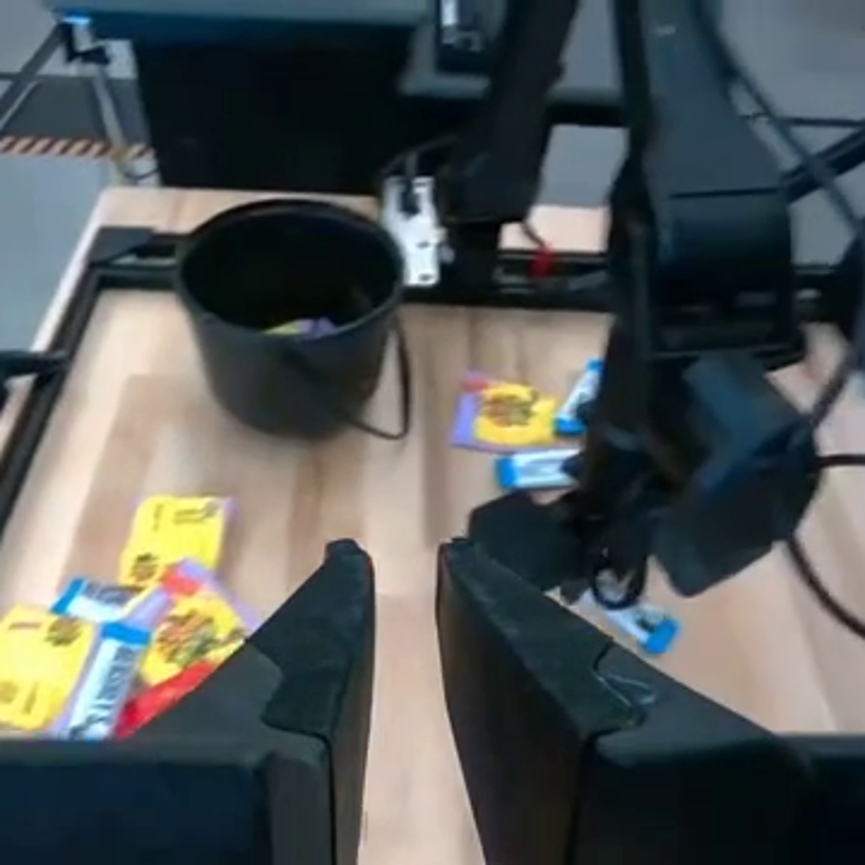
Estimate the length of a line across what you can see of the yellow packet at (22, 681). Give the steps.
Actual span ≈ 7.6 cm
Edge pixels: (3, 725), (53, 613)
Apparent span = √((53 - 3)² + (725 - 613)²) = 123 px
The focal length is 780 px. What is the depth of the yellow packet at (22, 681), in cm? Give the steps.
Distance from the camera = focal length · actual span / apparent span = 780 · 7.6 / 123 = 48.2 cm
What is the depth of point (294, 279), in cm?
68.1
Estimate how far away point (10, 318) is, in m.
1.998
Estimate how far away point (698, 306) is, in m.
0.353
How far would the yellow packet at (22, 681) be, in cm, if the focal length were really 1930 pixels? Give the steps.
Distance from the camera = focal length · actual span / apparent span = 1930 · 7.6 / 123 = 119.3 cm
